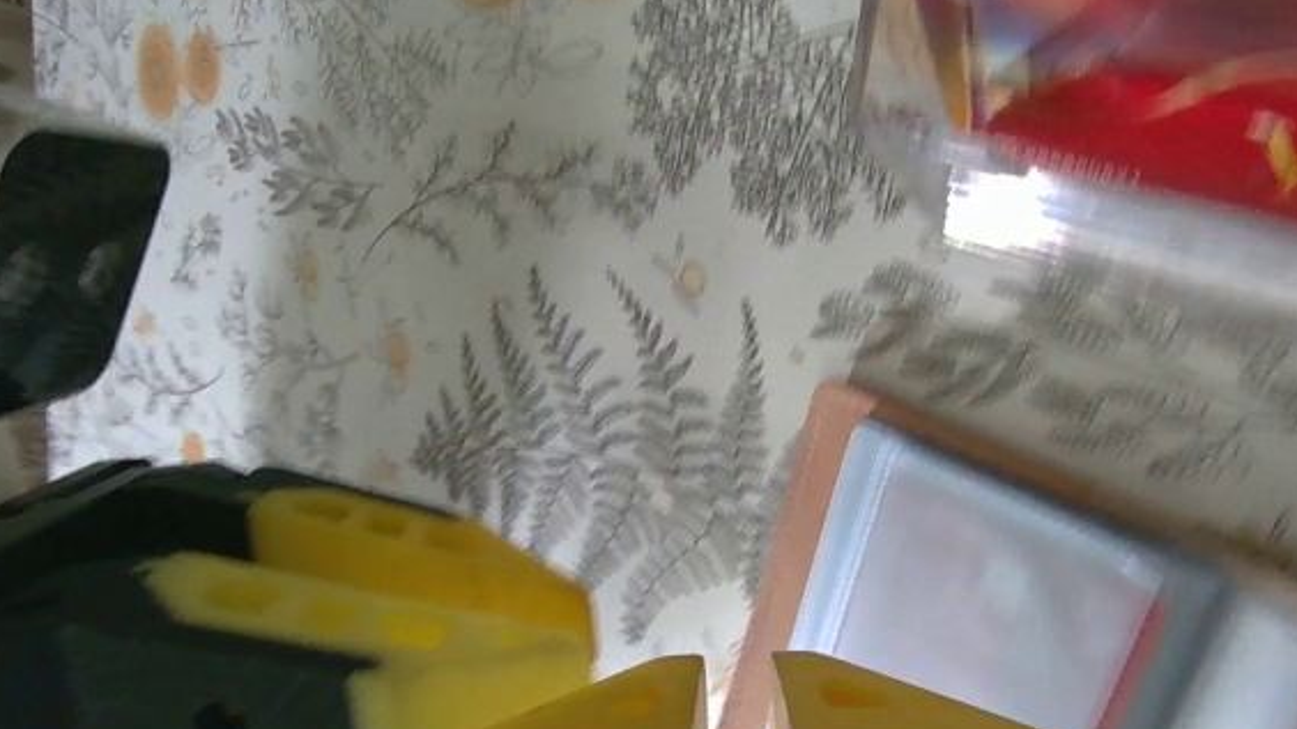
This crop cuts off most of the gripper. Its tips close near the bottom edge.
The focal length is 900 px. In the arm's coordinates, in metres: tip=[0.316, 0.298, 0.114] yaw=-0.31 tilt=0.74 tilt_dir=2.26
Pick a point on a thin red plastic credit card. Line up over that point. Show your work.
Thin red plastic credit card: pixel (1137, 679)
Going straight down, the gripper lands at: (1020, 526)
Offset right in the image ≈ 0.020 m
Offset up in the image ≈ -0.024 m
Image right, in the arm's axes = (cos(yaw), sin(yaw)) = (cos(-0.31), sin(-0.31)) = (0.952, -0.305)
Image up, in the arm's axes = (-sin(yaw), cos(yaw)) = (0.305, 0.952)
Move = offset right × image right + offset up × image up = 0.020 × (0.952, -0.305) + (-0.024) × (0.305, 0.952) = (0.012, -0.029) m
Target = tip + move = (0.316, 0.298) + (0.012, -0.029) = (0.328, 0.269) m
Distance to move = √(0.012² + (-0.029)²) = 0.031 m
Lined up to begin with (within 0.02 m)? 0.031 ≥ 0.02, so no
